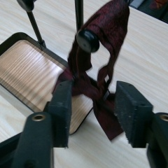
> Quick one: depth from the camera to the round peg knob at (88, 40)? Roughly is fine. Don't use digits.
eight centimetres
